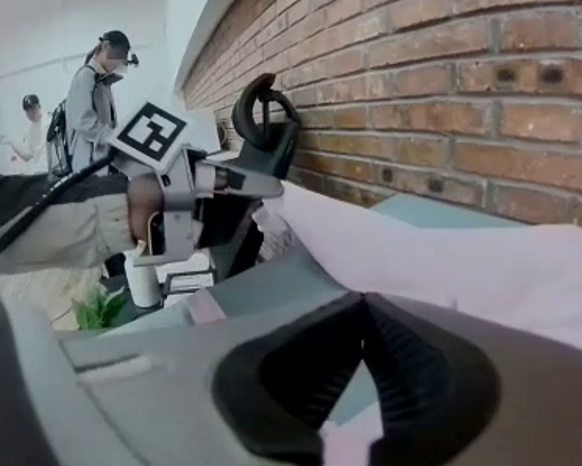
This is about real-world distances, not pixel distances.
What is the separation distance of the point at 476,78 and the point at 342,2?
340mm

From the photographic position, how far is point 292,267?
0.952 ft

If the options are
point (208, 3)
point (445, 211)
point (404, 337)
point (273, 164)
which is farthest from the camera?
point (208, 3)

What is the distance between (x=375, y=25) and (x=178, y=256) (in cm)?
46.4

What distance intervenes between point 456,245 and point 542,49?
274 mm

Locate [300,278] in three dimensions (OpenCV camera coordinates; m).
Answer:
(0.009, 0.050, 0.270)

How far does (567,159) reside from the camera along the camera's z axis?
14.4 centimetres

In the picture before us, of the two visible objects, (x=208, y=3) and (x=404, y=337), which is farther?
(x=208, y=3)

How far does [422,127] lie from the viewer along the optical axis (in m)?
0.312

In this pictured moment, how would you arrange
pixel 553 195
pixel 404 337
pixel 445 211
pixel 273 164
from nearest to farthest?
pixel 404 337, pixel 553 195, pixel 445 211, pixel 273 164

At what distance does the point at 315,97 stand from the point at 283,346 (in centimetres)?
58.3

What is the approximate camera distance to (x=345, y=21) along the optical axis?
348 millimetres

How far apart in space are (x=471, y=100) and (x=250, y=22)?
34.45 inches

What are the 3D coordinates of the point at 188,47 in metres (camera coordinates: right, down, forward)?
(-0.738, -1.096, 1.226)

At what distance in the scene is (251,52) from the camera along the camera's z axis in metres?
0.752

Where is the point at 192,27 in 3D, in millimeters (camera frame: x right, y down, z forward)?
(-597, -1000, 959)

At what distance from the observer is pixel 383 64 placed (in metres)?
0.323

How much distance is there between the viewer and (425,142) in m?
0.320

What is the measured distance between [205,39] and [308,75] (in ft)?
3.689

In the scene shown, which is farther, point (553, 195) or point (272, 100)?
point (272, 100)

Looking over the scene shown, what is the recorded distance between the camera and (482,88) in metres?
0.200

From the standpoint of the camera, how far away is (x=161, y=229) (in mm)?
231

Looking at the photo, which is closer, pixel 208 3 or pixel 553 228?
pixel 553 228
